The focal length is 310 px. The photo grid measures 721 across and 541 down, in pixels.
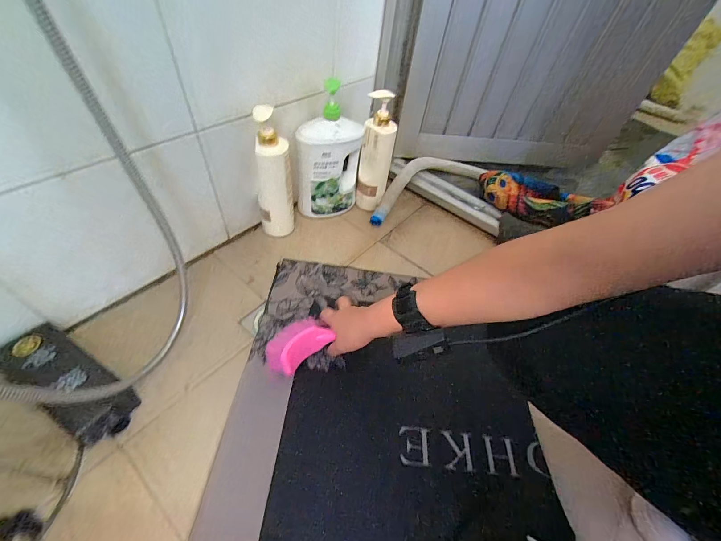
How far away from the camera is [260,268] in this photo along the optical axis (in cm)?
68.1

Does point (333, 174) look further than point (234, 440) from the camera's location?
Yes

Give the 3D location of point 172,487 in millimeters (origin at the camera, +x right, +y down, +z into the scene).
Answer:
(-254, 294, 421)

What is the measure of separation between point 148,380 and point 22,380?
0.15m

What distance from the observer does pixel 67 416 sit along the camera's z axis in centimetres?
41.3

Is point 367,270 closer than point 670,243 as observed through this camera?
No

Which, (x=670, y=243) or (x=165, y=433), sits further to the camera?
(x=165, y=433)

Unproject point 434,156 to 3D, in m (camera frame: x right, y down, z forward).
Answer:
(0.226, -0.350, 0.955)

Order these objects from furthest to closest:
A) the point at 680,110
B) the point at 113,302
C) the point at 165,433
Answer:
the point at 680,110 → the point at 113,302 → the point at 165,433

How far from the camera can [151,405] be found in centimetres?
47.4

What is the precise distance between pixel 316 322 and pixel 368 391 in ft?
0.48

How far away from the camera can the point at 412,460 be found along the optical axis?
0.47 m

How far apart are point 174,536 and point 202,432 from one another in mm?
119

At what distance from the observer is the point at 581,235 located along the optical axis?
0.976ft

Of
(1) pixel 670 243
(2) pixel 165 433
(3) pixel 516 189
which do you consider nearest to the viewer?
(1) pixel 670 243

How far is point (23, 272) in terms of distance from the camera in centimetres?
45.3

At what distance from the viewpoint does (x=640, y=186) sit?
796mm

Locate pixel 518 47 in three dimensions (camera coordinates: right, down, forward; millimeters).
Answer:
(380, -536, 747)

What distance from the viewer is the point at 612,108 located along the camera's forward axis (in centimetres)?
97.6

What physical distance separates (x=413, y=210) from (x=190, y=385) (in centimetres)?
64.4

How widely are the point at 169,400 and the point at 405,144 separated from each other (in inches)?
33.15

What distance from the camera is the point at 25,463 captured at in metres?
0.42

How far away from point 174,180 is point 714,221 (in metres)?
0.67
